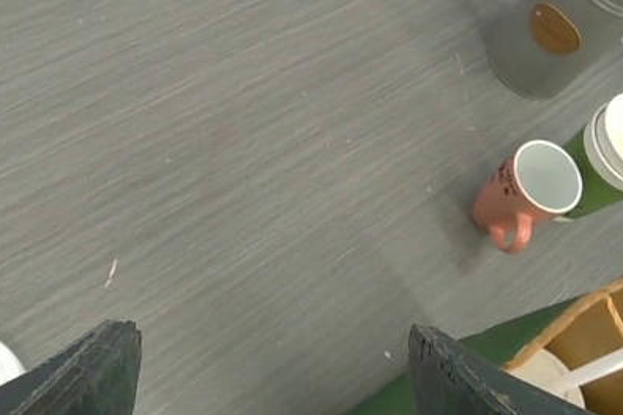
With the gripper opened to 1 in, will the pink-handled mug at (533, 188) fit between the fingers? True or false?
false
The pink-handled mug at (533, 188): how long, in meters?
0.094 m
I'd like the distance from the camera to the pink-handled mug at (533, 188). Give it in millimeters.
548 mm
